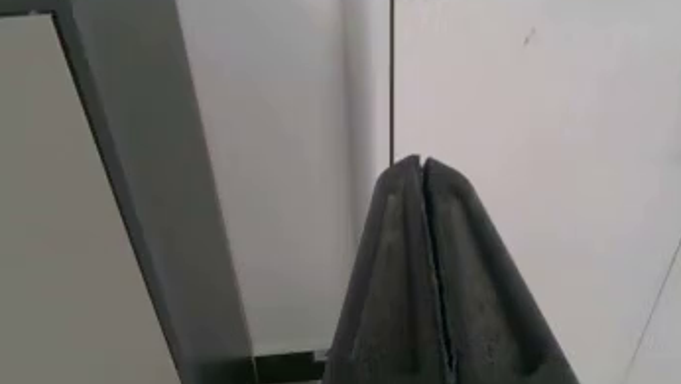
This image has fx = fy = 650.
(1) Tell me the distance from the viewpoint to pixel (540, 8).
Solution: 34.5 cm
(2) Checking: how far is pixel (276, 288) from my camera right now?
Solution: 80.6 cm
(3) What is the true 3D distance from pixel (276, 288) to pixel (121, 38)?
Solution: 45.5 cm
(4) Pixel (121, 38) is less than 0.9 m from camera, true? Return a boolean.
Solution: true
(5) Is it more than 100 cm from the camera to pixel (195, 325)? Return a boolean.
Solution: false
